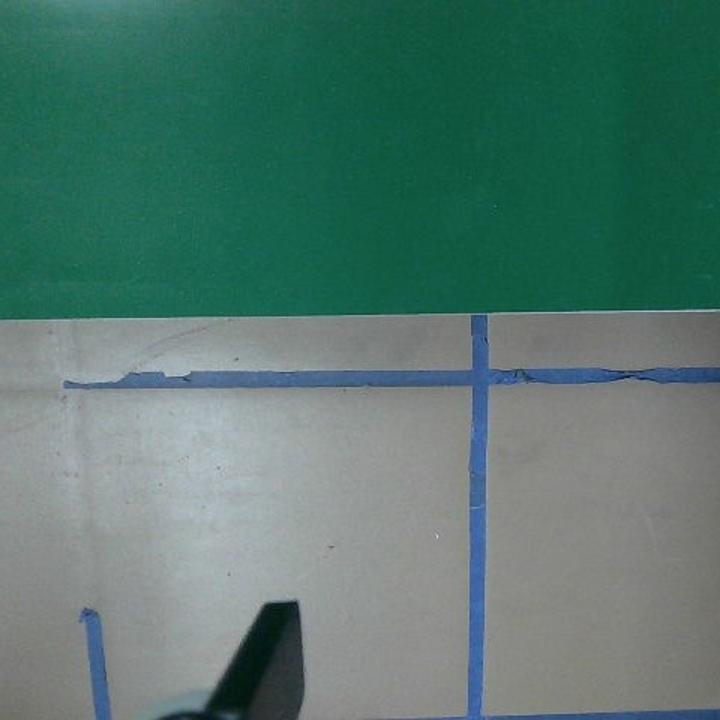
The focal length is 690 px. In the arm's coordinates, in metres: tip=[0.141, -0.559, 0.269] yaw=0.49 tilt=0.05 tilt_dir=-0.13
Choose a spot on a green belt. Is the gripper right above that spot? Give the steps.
Green belt: pixel (456, 152)
Where the gripper would land: (462, 402)
Offset right in the picture ≈ -0.004 m
Offset up in the picture ≈ 0.137 m
Picture right, in the arm's axes = (cos(yaw), sin(yaw)) = (cos(0.49), sin(0.49)) = (0.882, 0.471)
Picture up, in the arm's axes = (-sin(yaw), cos(yaw)) = (-0.471, 0.882)
Move = offset right · picture right + offset up · picture up = -0.004 · (0.882, 0.471) + 0.137 · (-0.471, 0.882) = (-0.068, 0.119) m
New position = tip + move = (0.141, -0.559) + (-0.068, 0.119) = (0.073, -0.440) m
Length of the move = √((-0.068)² + 0.119²) = 0.137 m
Lined up (within 0.02 m)? 0.137 ≥ 0.02, so no
